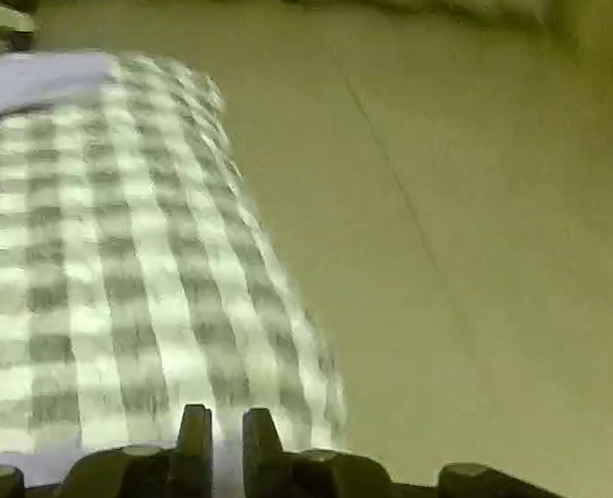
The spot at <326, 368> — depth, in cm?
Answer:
Maybe 30.4 cm.
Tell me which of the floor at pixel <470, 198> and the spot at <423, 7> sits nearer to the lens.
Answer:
The floor at pixel <470, 198> is closest.
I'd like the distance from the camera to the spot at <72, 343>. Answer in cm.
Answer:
Estimated at 26.4 cm.
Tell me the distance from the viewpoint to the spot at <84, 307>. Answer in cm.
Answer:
About 28.1 cm from the camera.
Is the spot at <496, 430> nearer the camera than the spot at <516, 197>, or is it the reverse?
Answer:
The spot at <496, 430> is in front.
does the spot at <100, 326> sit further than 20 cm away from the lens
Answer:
Yep
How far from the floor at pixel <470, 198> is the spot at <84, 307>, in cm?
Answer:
roughly 98.4 cm
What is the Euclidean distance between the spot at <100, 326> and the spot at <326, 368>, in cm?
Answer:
It's about 10.2 cm.
